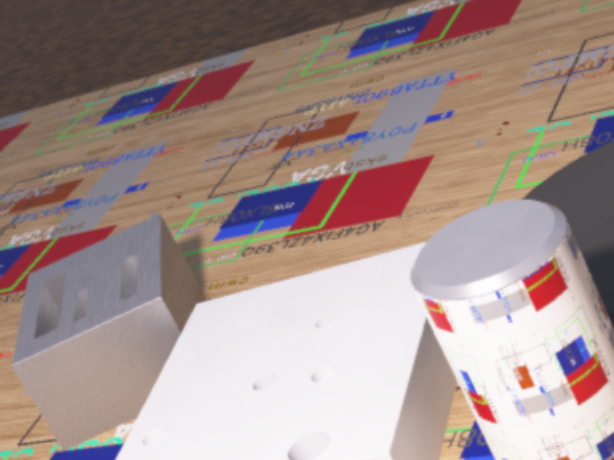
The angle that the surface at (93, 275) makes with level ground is 0 degrees.
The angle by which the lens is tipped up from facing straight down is 66 degrees.
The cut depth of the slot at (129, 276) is 5mm.
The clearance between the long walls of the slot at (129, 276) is 11mm.
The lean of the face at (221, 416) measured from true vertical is 90 degrees.
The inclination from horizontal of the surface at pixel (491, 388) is 90 degrees.
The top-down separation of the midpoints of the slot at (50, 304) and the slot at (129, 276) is 56mm.
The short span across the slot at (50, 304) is 17mm.
